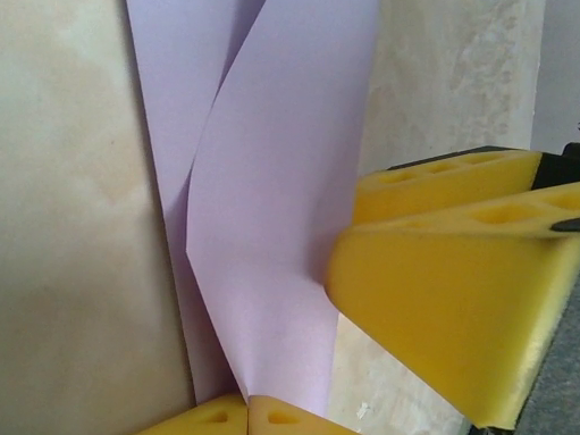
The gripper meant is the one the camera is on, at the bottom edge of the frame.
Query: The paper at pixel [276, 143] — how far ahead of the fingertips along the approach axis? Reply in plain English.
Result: Looks like 1.7 centimetres.
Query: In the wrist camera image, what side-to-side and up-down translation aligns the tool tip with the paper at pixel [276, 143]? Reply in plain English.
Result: Adjust 0.5 centimetres right and 5.4 centimetres up.
